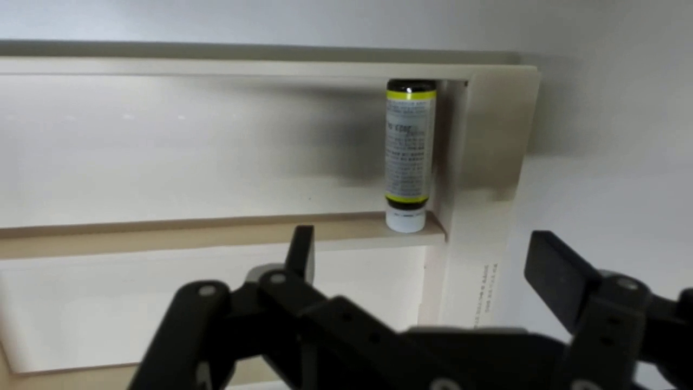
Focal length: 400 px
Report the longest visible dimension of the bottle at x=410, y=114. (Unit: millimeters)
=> That's around 79 mm.
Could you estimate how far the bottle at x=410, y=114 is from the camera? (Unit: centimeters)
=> It's about 18.6 cm away.
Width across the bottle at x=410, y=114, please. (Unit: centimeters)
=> 2.3 cm, roughly.
